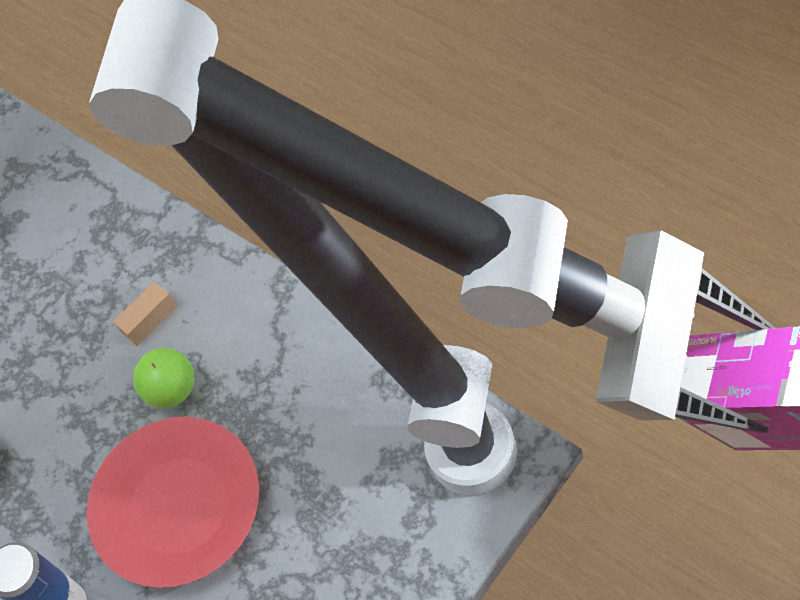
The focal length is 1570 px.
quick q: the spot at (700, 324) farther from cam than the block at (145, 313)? Yep
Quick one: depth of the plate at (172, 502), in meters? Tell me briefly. Maybe 1.60 m.
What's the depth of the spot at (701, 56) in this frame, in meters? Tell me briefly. 2.79 m, roughly.
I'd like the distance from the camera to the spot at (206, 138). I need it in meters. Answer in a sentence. It's 1.03 m away.
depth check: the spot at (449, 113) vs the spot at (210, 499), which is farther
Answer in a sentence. The spot at (449, 113) is more distant.
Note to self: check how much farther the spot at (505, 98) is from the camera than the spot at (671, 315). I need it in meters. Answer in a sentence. It's 1.63 m deeper.
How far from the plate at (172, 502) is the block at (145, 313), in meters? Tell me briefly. Roughly 0.21 m.
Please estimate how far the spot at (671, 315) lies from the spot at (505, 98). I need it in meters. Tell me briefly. 1.67 m
